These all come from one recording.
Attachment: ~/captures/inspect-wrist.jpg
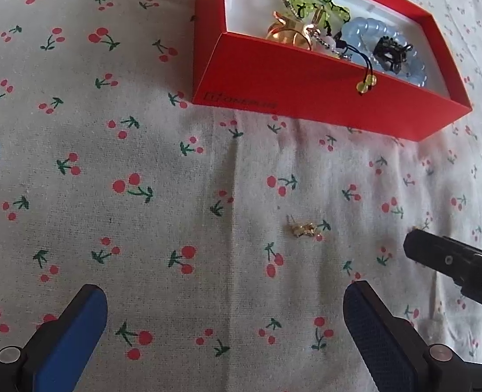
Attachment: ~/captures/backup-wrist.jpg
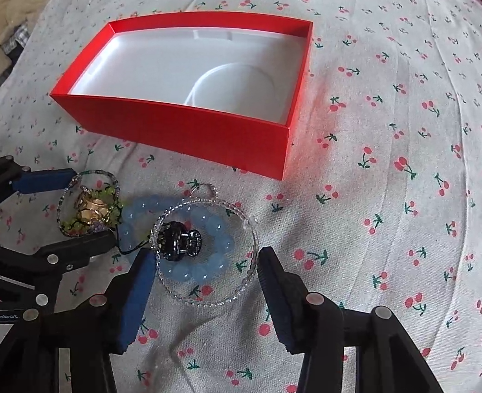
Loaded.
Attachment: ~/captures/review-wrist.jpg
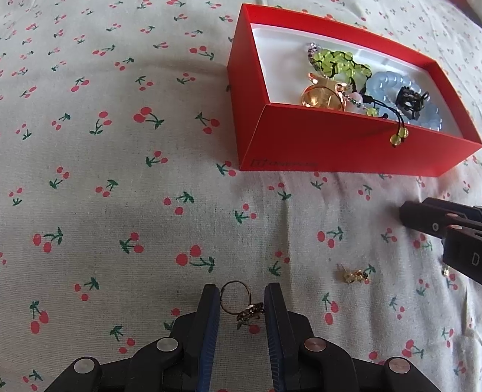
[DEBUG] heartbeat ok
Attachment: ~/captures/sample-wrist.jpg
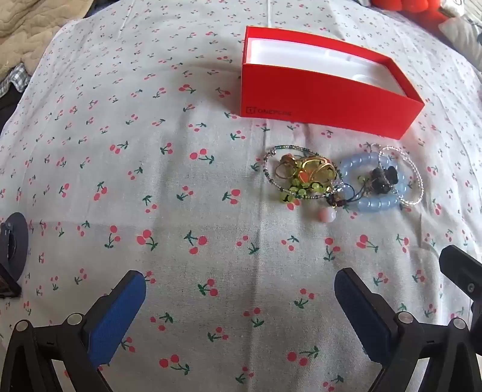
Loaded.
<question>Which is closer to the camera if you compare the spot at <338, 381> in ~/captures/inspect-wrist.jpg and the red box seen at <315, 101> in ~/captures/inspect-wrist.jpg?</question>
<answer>the spot at <338, 381> in ~/captures/inspect-wrist.jpg</answer>
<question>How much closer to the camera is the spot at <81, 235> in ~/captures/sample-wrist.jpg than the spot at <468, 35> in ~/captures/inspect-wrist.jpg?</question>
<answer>18.3cm</answer>
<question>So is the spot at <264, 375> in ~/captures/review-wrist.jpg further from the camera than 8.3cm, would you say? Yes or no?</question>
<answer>yes</answer>
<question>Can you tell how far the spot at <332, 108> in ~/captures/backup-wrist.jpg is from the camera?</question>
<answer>16.0cm</answer>
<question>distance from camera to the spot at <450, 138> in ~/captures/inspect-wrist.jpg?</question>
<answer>23.6cm</answer>
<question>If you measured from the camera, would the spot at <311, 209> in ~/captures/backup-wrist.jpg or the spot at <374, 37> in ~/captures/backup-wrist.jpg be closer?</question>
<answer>the spot at <311, 209> in ~/captures/backup-wrist.jpg</answer>
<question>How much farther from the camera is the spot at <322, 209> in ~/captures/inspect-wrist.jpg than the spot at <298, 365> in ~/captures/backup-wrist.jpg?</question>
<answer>7.2cm</answer>
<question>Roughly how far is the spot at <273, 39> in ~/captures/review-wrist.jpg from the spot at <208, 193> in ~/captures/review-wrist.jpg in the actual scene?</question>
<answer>10.8cm</answer>
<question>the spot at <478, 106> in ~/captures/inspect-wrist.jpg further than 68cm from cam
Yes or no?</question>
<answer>no</answer>
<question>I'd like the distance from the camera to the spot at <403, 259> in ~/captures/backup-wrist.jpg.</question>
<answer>11.9cm</answer>
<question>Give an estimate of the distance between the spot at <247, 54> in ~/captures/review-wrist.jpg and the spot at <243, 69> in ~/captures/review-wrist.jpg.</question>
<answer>1.0cm</answer>
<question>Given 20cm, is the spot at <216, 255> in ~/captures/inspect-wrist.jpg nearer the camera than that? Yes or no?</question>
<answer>yes</answer>
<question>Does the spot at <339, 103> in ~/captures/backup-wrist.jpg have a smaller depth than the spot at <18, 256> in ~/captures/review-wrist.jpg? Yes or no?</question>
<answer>no</answer>
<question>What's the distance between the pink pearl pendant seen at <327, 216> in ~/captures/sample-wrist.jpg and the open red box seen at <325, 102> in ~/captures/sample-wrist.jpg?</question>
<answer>10.1cm</answer>
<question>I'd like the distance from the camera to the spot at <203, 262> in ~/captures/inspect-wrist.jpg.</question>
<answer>14.7cm</answer>
